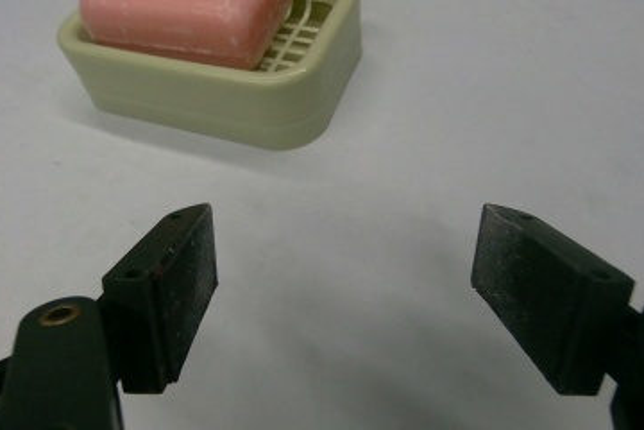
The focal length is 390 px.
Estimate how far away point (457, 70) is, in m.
0.181
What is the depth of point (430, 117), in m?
0.167
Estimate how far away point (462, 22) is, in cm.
19.9
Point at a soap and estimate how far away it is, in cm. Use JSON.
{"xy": [177, 27], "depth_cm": 15.0}
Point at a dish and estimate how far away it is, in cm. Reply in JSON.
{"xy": [222, 92], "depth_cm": 14.7}
